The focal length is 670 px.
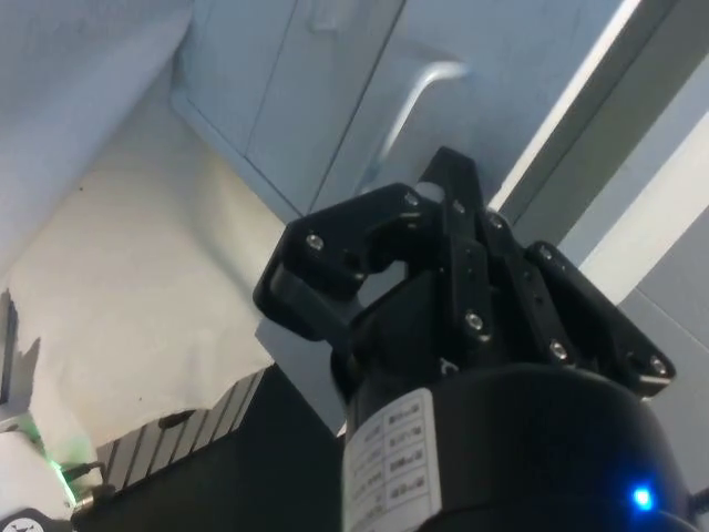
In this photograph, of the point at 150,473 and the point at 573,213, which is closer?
the point at 573,213

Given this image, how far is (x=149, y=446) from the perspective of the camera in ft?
3.274

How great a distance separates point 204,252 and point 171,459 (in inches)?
19.72

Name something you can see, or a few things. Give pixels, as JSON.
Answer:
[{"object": "curved handle", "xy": [411, 99]}]

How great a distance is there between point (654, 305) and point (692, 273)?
0.088 m

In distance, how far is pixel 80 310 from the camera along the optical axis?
0.662 meters

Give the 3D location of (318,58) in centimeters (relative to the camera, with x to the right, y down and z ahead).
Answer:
(-2.4, -13.9, 42.9)

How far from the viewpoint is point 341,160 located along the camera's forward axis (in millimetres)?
439

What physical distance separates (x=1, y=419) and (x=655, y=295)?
1046mm

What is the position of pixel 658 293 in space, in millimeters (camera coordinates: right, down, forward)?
(540, 27, 1216)

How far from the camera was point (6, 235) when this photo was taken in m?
0.518

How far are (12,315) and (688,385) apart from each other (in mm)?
1122

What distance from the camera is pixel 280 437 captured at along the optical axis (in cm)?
117.4

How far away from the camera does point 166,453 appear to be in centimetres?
106.3

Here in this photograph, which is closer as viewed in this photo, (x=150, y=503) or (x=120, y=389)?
(x=120, y=389)

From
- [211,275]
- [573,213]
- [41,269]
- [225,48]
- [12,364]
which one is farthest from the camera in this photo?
[211,275]

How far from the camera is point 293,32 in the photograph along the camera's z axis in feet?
1.438

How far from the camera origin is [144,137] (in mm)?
558
